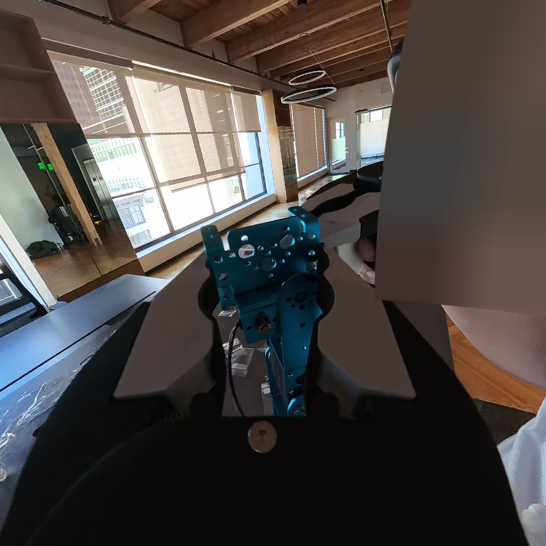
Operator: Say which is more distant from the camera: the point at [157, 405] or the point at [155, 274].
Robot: The point at [155, 274].
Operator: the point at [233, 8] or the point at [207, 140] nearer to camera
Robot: The point at [233, 8].
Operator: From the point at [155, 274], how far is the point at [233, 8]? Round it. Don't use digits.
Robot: Four hundred centimetres.
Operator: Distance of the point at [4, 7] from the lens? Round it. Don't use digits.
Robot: Two hundred three centimetres.
